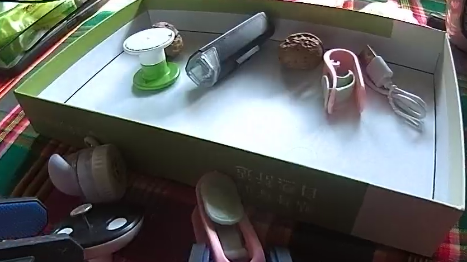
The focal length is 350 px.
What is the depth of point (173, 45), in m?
0.228
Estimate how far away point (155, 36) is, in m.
0.207
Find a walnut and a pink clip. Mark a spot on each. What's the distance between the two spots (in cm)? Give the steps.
Walnut: pixel (301, 52), depth: about 20.0 cm
Pink clip: pixel (342, 75), depth: about 19.7 cm
Offset in the image plane: about 2.8 cm
Depth offset = 20.0 - 19.7 = 0.3 cm
Total distance = sqrt(offset in the image plane^2 + depth offset^2) = sqrt(2.8^2 + 0.3^2) = 2.8 cm
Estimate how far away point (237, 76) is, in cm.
22.1
